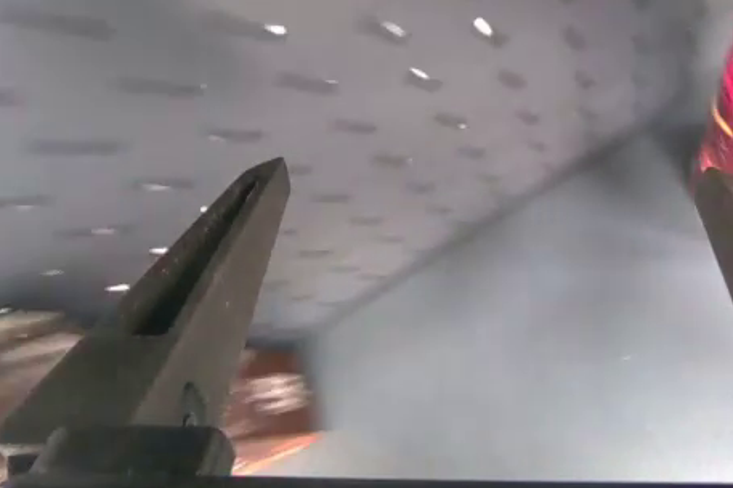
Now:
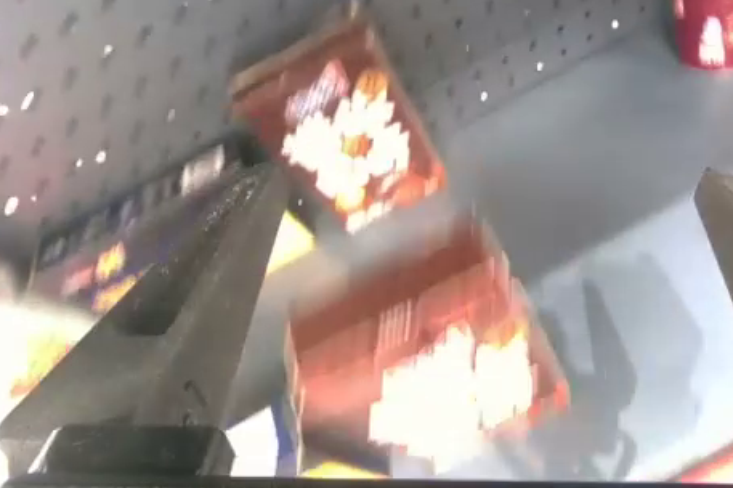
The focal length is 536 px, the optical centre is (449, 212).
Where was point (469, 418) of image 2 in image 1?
out of view
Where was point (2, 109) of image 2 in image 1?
out of view
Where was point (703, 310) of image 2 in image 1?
out of view
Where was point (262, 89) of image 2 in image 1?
out of view
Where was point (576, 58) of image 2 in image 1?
[532, 196]
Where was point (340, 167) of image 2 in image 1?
out of view
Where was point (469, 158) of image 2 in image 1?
[361, 379]
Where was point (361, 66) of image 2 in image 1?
hidden
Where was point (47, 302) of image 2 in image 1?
out of view
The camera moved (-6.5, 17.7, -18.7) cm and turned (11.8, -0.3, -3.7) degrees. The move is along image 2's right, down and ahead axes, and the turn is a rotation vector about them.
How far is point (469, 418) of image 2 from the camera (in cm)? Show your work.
Same point in image 1: out of view, so can't triangulate
Depth ≈ 26.7 cm
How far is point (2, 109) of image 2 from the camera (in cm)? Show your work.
Same point in image 1: out of view, so can't triangulate
Depth ≈ 30.2 cm
